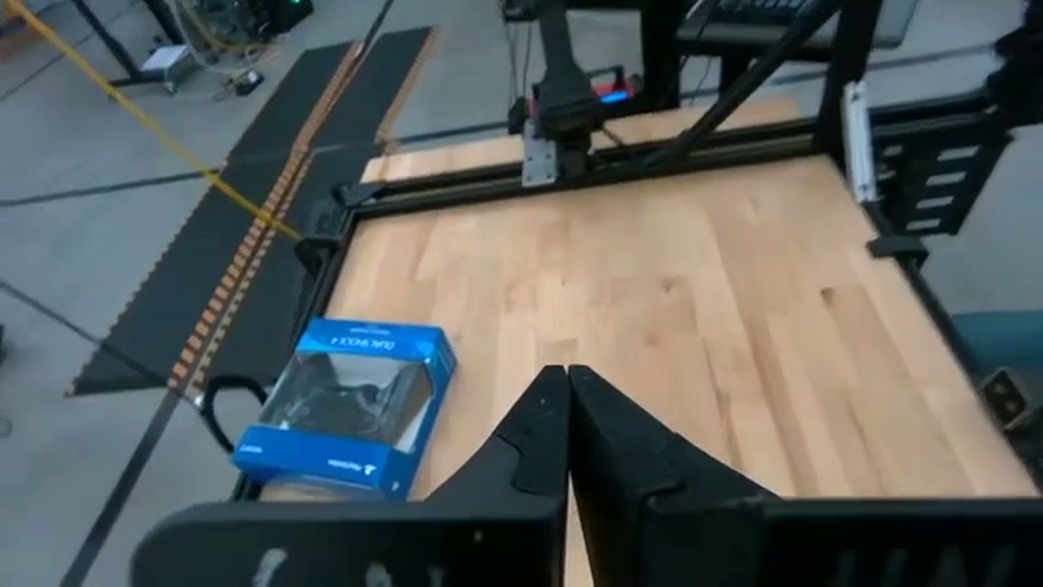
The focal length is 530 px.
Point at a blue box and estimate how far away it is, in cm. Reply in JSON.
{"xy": [338, 434], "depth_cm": 52.0}
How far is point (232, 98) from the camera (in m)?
3.725
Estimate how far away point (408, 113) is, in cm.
302.2
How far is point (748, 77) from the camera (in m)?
0.692
